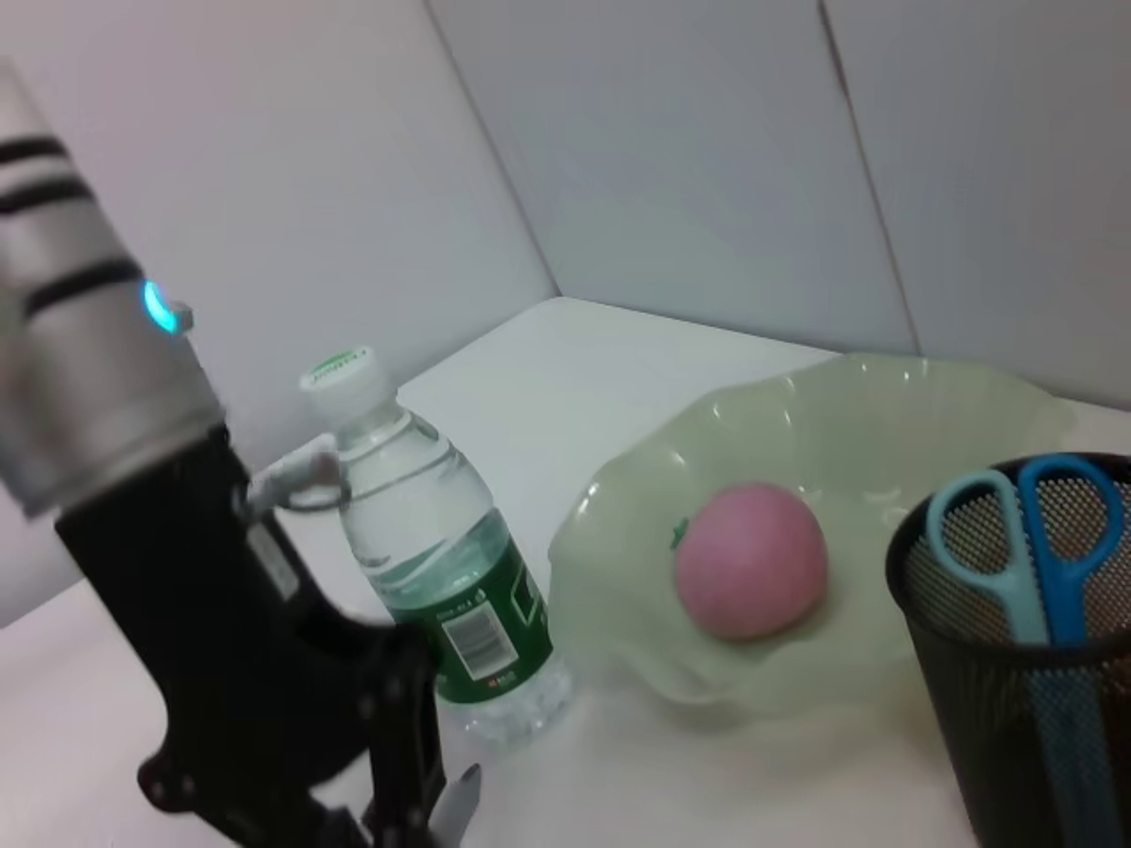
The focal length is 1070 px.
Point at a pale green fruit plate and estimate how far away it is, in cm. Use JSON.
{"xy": [861, 433], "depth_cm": 50.6}
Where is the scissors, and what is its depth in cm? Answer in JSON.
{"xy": [1043, 599], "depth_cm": 30.9}
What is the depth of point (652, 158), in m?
0.697
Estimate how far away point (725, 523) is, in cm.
43.6
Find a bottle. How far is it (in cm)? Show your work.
Location: (437, 555)
Opposite edges: (338, 355), (528, 736)
Size in the image = √((528 − 338)² + (736 − 355)²) = 426 px
Physical size ≈ 18.0 cm
Distance = focal length × physical size / size in the image = 1070 × 18.0 / 426 = 45.2 cm
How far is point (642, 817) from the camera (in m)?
0.398
